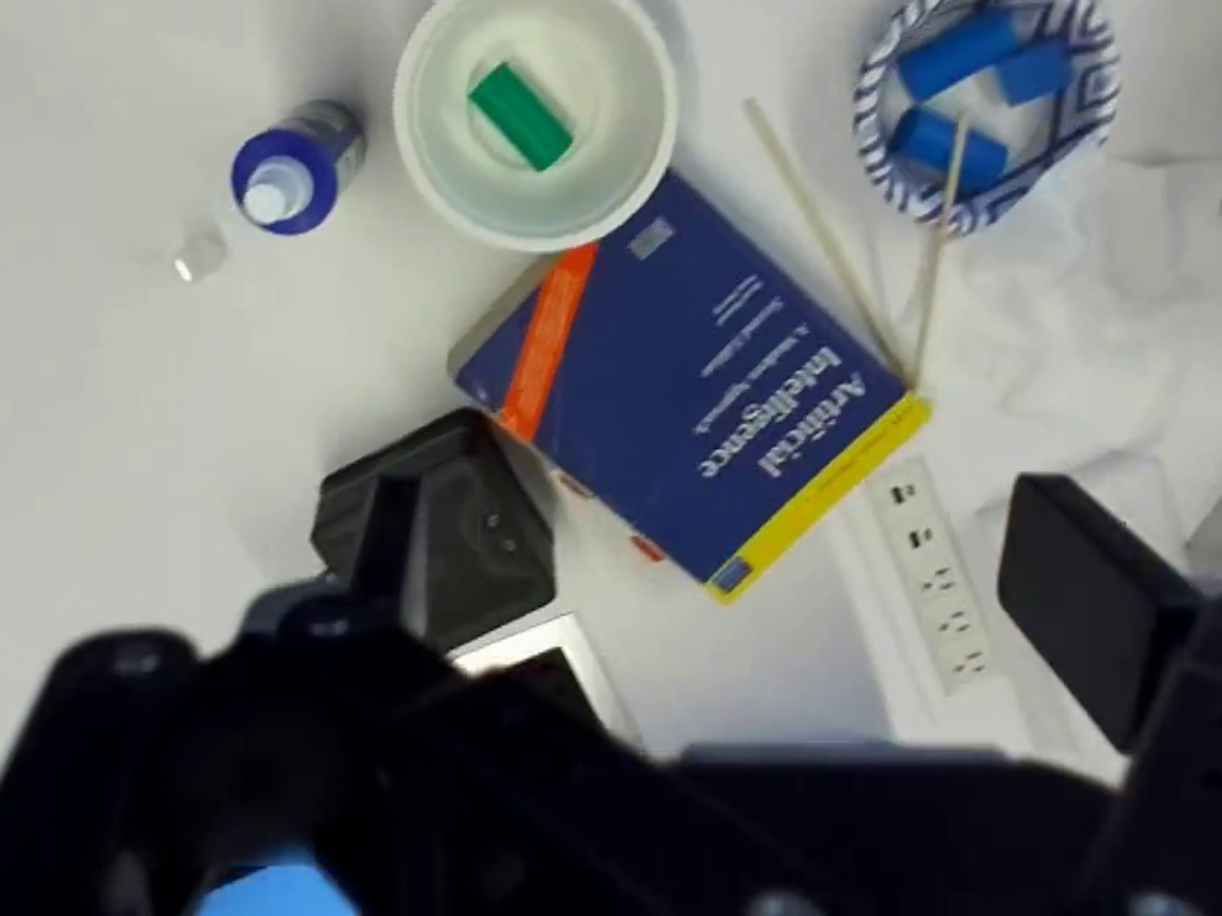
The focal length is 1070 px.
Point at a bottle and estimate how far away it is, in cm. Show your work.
Pixel: (303, 157)
Opposite edges: (273, 126), (330, 212)
Size in pixels = sqrt((330 - 273)^2 + (212 - 126)^2) = 103 px
Real size ≈ 4.8 cm
Distance = focal length * real size / size in pixels = 1070 * 4.8 / 103 = 49.9 cm
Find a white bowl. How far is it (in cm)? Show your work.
Pixel: (531, 13)
Opposite edges: (394, 107), (678, 107)
Size in pixels = 678 - 394 = 284 px
Real size ≈ 15.7 cm
Distance = focal length * real size / size in pixels = 1070 * 15.7 / 284 = 59.2 cm
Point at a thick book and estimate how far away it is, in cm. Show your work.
Pixel: (660, 365)
Opposite edges: (546, 260), (822, 514)
Size in pixels = sqrt((822 - 546)^2 + (514 - 260)^2) = 375 px
Real size ≈ 24.3 cm
Distance = focal length * real size / size in pixels = 1070 * 24.3 / 375 = 69.3 cm
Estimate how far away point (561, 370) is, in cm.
65.4
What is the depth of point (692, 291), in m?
0.640
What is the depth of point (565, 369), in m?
0.653
